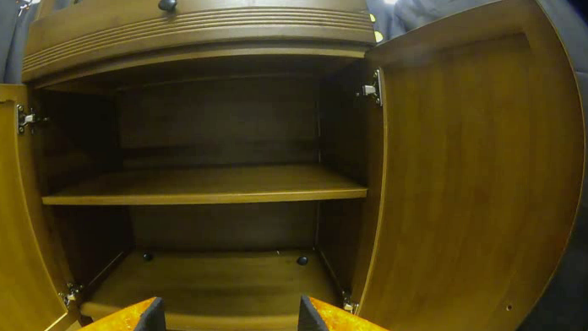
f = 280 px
Q: I want to know how far the cabinet floor @ (x=205, y=284) is from the drawer @ (x=198, y=22).
A: 58 centimetres
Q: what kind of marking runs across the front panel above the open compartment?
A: horizontal grooved lines
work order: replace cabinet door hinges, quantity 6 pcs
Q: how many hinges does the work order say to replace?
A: the work order says to replace 6 hinges.
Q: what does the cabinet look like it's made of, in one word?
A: wood
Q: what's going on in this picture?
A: an empty brown cabinet stands with both doors wide open, with the tips of a gripper poking in at the bottom.
